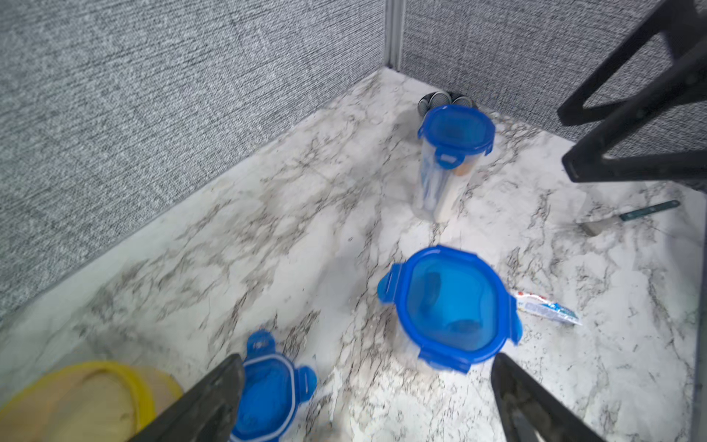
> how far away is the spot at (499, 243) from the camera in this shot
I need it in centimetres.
37.0 cm
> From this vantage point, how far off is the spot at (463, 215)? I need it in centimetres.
39.7 cm
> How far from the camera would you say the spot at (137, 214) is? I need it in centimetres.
41.5 cm
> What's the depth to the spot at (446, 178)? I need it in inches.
12.3 in
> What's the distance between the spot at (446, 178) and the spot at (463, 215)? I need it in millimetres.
110 mm
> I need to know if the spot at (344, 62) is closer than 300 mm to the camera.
no
